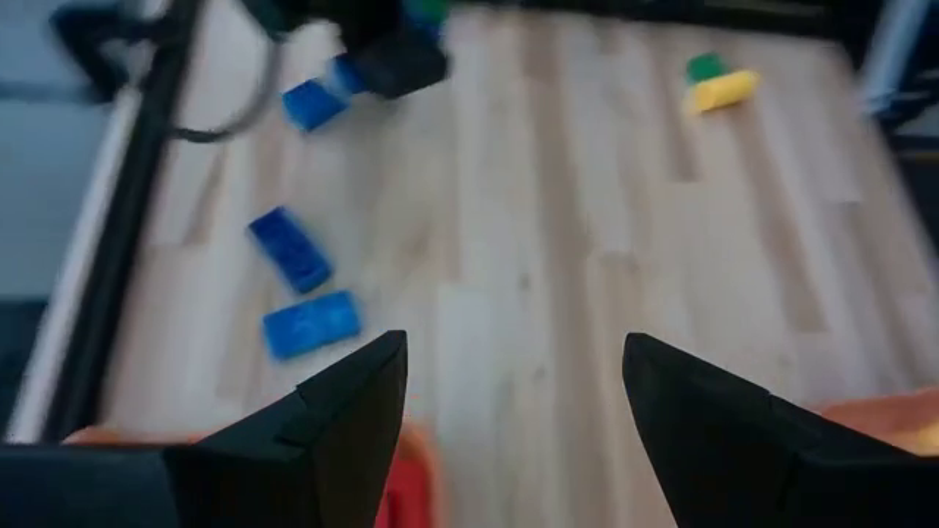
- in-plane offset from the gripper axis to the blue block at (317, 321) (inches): 5 left / 4 down
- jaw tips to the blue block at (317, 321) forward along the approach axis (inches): 8
